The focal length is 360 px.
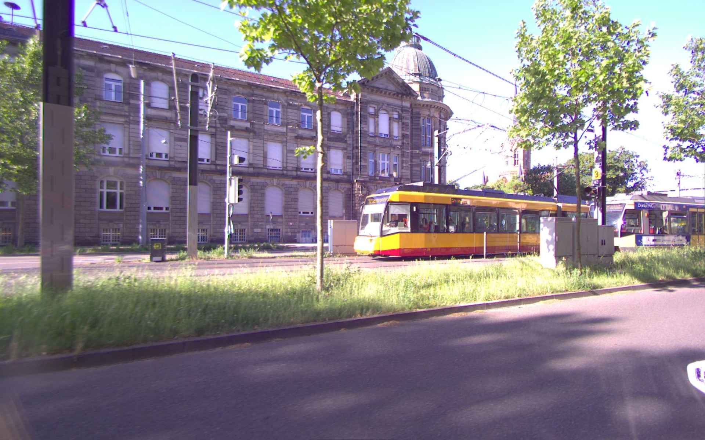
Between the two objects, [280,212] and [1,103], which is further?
[280,212]

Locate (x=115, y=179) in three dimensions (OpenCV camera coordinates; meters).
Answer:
(-24.17, -4.22, 36.48)

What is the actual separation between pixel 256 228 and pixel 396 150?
1870 cm

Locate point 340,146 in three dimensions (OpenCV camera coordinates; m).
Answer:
(-1.70, -8.27, 41.00)

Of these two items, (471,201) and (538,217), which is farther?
(471,201)

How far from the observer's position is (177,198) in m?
32.8

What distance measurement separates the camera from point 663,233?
19.8m

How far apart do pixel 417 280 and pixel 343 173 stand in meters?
33.0

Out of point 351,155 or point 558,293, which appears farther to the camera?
point 351,155

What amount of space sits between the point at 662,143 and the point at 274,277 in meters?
18.8

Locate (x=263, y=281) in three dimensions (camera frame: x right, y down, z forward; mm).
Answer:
(-1848, 1132, 7273)

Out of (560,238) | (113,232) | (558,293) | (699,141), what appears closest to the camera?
(558,293)

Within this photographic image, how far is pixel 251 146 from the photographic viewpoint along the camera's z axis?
118 feet

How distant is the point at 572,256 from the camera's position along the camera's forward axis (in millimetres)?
10636

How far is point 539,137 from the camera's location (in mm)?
11764

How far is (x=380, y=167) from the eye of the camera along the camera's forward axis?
48.3m

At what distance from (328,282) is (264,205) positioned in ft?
102

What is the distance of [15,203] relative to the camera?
27.7m

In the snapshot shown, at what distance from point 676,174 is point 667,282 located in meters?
38.1

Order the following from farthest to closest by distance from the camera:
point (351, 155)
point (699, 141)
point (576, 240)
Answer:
point (351, 155) → point (699, 141) → point (576, 240)

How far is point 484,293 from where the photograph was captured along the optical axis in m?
7.02

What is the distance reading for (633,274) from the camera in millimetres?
9598

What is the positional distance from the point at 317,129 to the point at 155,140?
102 feet
